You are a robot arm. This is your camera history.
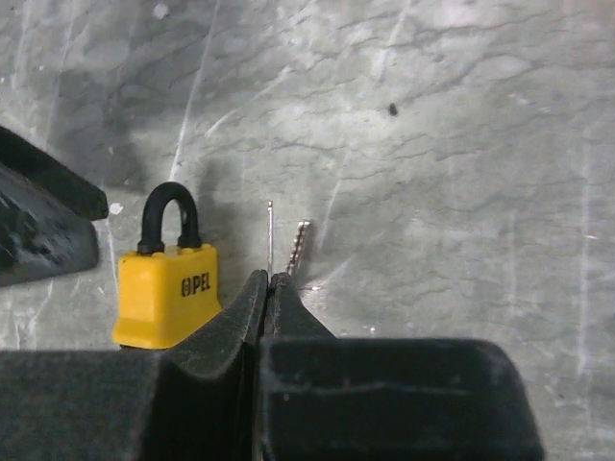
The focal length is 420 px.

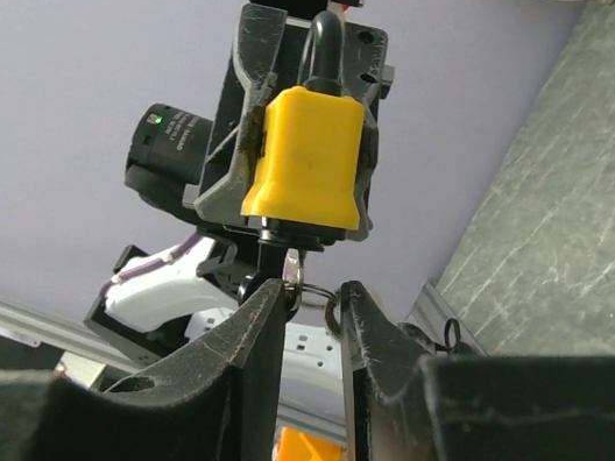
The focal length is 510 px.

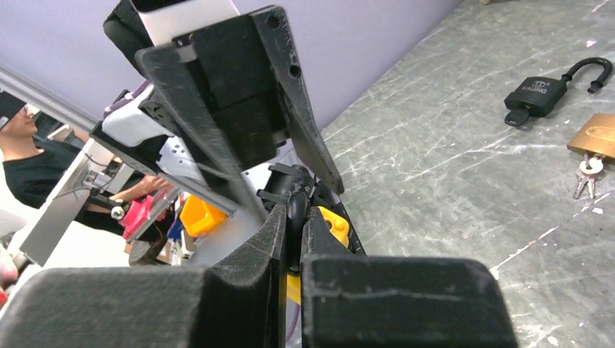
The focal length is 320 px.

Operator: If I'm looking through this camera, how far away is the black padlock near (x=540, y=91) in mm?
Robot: 414 millimetres
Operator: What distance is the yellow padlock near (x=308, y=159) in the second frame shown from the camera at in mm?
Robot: 125 millimetres
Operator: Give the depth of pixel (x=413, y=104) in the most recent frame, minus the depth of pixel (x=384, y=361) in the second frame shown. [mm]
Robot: 530 millimetres
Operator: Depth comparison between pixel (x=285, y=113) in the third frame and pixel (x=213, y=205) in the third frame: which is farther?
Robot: Pixel (x=213, y=205) in the third frame
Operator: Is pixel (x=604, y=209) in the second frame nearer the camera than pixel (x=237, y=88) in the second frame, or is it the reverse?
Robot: Pixel (x=237, y=88) in the second frame
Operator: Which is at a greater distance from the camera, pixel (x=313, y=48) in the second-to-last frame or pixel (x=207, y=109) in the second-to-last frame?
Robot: Pixel (x=207, y=109) in the second-to-last frame
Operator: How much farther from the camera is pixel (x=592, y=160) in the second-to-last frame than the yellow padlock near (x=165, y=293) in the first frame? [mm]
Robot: 387 millimetres
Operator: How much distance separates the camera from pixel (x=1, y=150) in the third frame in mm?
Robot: 1232 millimetres
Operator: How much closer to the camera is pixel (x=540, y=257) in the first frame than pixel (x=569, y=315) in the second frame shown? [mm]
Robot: 324 millimetres
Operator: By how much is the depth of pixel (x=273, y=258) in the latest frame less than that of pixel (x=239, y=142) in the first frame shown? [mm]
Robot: 96 millimetres
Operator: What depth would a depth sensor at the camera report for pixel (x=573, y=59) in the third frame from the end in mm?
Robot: 140 millimetres
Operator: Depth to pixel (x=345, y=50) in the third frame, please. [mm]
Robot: 713 millimetres
